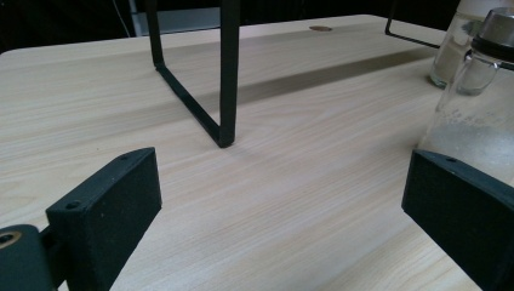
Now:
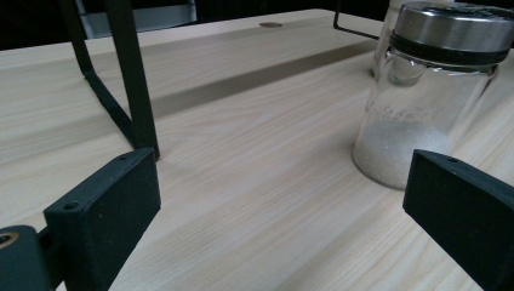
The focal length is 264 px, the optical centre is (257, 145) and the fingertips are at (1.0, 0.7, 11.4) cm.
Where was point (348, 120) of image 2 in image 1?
[408, 122]
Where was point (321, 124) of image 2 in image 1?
[379, 124]
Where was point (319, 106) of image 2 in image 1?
[375, 107]
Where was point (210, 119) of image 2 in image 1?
[273, 112]
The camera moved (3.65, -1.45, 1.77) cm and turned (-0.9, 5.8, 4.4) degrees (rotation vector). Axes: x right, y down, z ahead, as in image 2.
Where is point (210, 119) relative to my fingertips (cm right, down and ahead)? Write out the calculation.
Match in image 1: (273, 112)
Lens distortion: small
Corrected for the turn = (273, 112) rotated by (0.9, -5.8, -4.4) degrees = (244, 108)
Shift in x = 244 - 210 = 34 px
Pixels from centre = 244 - 257 = -13 px
Depth = (focal length * move right - pixels from centre * move ahead) / shift = (264 * 3.65 - (-13) * 1.77) / 34 = (963.6 - (-23.01)) / 34 = 986.61 / 34 = 29.0 cm
Right of the camera = (x - centre x) * depth / focal length = (210 - 257) * 29.0 / 264 = -5.2 cm
Down from the camera = (y - centre y) * depth / focal length = (119 - 145) * 29.0 / 264 = -2.9 cm
Offset = (right, down, depth) - fingertips = (-5.2, -2.9, 29.0) - (1.0, 0.7, 11.4) = (-6.2, -3.6, 17.6) cm
Between the fingers? no
